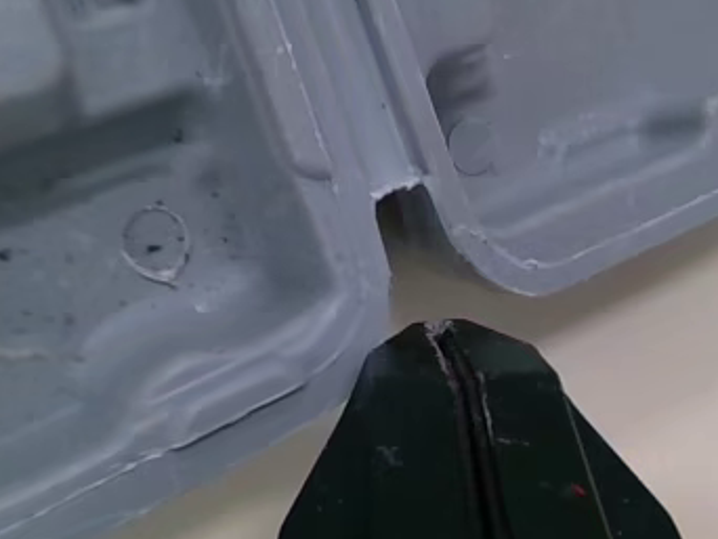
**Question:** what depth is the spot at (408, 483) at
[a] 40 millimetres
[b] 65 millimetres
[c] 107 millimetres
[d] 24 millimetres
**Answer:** b

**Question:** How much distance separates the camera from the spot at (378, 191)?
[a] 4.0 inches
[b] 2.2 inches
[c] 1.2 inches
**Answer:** a

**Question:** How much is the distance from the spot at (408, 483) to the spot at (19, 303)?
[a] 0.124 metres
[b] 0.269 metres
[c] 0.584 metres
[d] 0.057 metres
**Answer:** d

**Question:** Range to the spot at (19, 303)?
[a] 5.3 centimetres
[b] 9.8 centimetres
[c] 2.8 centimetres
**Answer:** b

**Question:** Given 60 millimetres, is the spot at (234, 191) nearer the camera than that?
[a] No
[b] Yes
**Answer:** a

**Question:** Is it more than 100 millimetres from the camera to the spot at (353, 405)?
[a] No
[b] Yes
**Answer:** a

